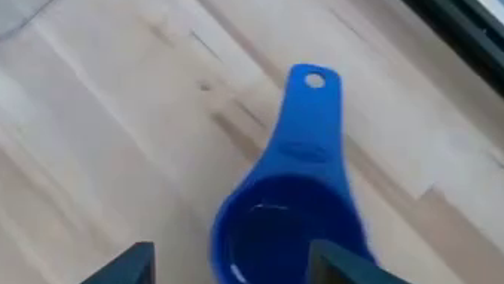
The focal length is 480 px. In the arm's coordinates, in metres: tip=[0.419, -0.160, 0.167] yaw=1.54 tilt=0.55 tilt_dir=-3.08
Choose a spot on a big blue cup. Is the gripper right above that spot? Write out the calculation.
Big blue cup: at (287, 208)
Spot straight below the gripper: (230, 268)
Gap right in the picture ≈ 0.033 m
Gap up in the picture ≈ 0.034 m
Picture right, in the arm's axes = (cos(yaw), sin(yaw)) = (cos(1.54), sin(1.54)) = (0.031, 1.000)
Picture up, in the arm's axes = (-sin(yaw), cos(yaw)) = (-1.000, 0.031)
Move = gap right × picture right + gap up × picture up = 0.033 × (0.031, 1.000) + 0.034 × (-1.000, 0.031) = (-0.033, 0.034) m
New position = tip + move = (0.419, -0.160) + (-0.033, 0.034) = (0.386, -0.126) m
Distance to move = √((-0.033)² + 0.034²) = 0.047 m
Lined up (within 0.02 m)? 0.047 ≥ 0.02, so no
